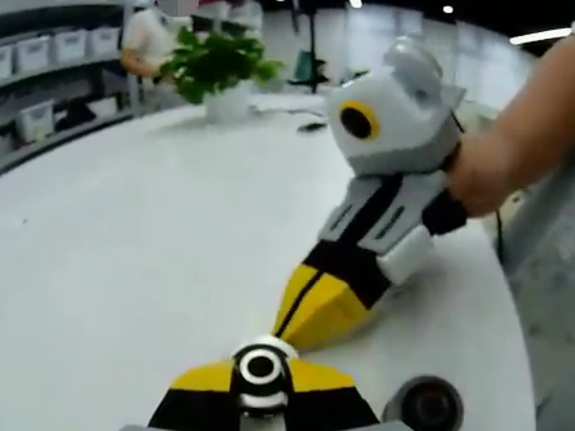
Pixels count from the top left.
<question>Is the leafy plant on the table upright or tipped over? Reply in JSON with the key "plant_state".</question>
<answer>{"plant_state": "upright"}</answer>
<question>Please report how much more distance separates the camera from the spot at pixel column 112, row 167 than from the spot at pixel column 273, row 294. Report lengths in centimeters. Just the number.</question>
<answer>26.4</answer>
<question>Can you tell me whether the spot at pixel column 281, row 403 or the spot at pixel column 315, row 80 is closer to the camera?</question>
<answer>spot at pixel column 281, row 403</answer>
<question>Which has the larger distance to the camera, the spot at pixel column 436, row 325 or the point seen at column 261, row 367?</question>
<answer>spot at pixel column 436, row 325</answer>
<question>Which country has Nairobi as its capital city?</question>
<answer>Nairobi is the capital of Kenya.</answer>
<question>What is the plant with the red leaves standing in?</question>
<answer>The plant's leaves are green, not red, and it stands in a pale pot.</answer>
<question>i need the depth for the spot at pixel column 462, row 63
Report lengths in centimeters. Just the number.</question>
<answer>370.9</answer>
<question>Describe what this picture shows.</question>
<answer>A hand holds a grey, black and yellow device over a white table, with another yellow and black piece at the bottom edge, and a potted plant, a person and shelves of bins in the background.</answer>
